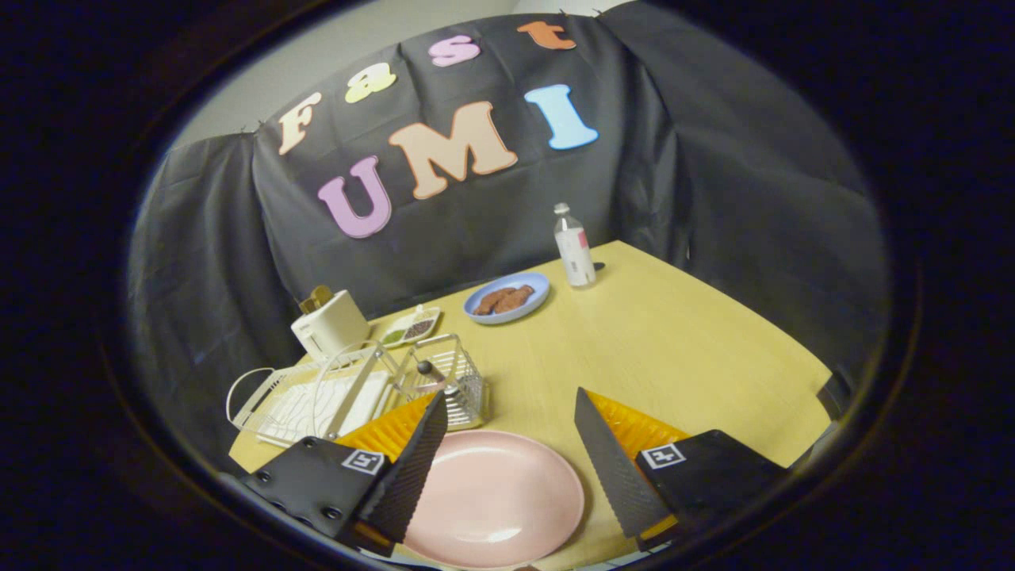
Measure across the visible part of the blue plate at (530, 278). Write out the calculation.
Real size ≈ 21.0 cm
Edges: (465, 312), (549, 285)
Size in the image = √((549 − 465)² + (312 − 285)²) = 88 px
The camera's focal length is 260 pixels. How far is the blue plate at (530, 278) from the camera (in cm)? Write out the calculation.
Depth = focal length × real size / size in the image = 260 × 21.0 / 88 = 62.0 cm
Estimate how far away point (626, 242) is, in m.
0.824
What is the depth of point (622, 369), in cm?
31.8
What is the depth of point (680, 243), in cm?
76.0
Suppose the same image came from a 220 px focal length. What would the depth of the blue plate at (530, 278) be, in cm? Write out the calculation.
Depth = focal length × real size / size in the image = 220 × 21.0 / 88 = 52.5 cm
